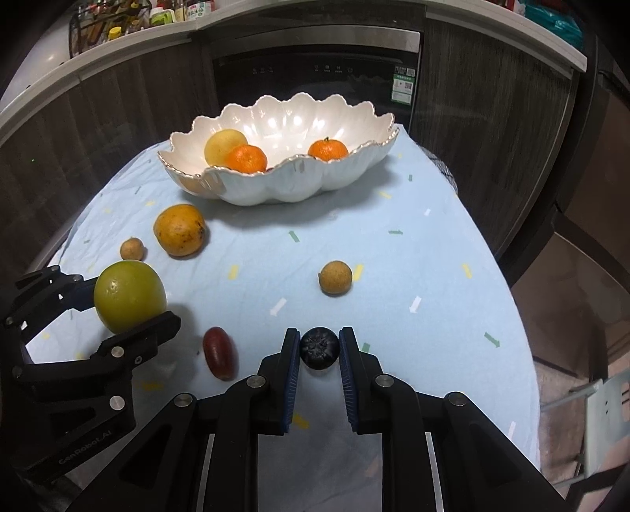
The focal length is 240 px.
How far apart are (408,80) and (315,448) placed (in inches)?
22.51

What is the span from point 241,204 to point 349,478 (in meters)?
0.22

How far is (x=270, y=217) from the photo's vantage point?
0.23 meters

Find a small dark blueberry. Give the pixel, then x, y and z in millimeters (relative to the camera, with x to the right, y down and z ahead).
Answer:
(319, 347), at (0, 36, 114)

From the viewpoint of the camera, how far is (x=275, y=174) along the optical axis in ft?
0.56

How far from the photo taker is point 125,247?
17.9 cm

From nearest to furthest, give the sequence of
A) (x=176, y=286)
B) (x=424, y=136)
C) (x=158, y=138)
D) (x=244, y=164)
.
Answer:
(x=176, y=286) < (x=244, y=164) < (x=424, y=136) < (x=158, y=138)

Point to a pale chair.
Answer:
(602, 417)

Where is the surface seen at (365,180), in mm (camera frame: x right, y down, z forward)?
(55, -106, 266)

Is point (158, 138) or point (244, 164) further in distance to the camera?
point (158, 138)

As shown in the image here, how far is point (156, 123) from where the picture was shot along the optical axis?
48.2 centimetres

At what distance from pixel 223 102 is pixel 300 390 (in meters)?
0.81

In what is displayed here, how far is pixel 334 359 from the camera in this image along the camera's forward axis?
0.374 feet

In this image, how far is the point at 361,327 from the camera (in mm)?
155

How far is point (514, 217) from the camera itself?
0.43 metres

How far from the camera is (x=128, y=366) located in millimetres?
82

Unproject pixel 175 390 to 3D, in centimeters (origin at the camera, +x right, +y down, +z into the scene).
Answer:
(-9.2, 7.7, 12.4)

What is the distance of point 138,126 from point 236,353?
688mm
